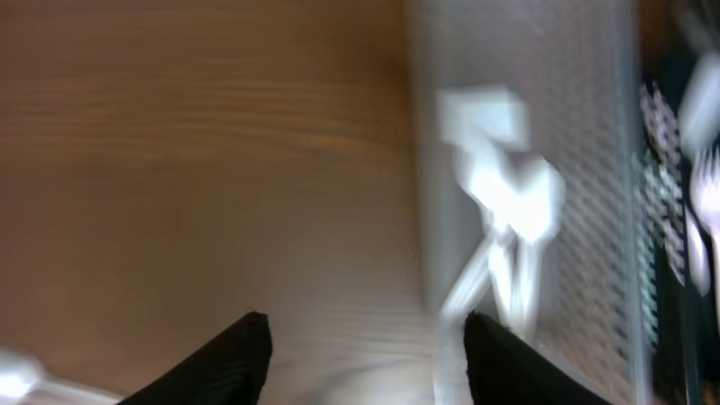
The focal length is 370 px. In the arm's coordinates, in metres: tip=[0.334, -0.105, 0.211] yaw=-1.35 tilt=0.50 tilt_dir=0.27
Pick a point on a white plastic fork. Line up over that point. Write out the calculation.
White plastic fork: pixel (701, 191)
Spot straight below the gripper: (367, 253)
Error right in the picture ≈ 0.285 m
Error up in the picture ≈ 0.057 m
Picture right, in the arm's axes = (cos(yaw), sin(yaw)) = (cos(-1.35), sin(-1.35)) = (0.219, -0.976)
Picture up, in the arm's axes = (-sin(yaw), cos(yaw)) = (0.976, 0.219)
Move = error right × picture right + error up × picture up = 0.285 × (0.219, -0.976) + 0.057 × (0.976, 0.219) = (0.118, -0.266) m
Target = tip + move = (0.334, -0.105) + (0.118, -0.266) = (0.452, -0.371) m
Length of the move = √(0.118² + (-0.266)²) = 0.291 m
Lined up before moving (within 0.02 m)? 0.291 ≥ 0.02, so no
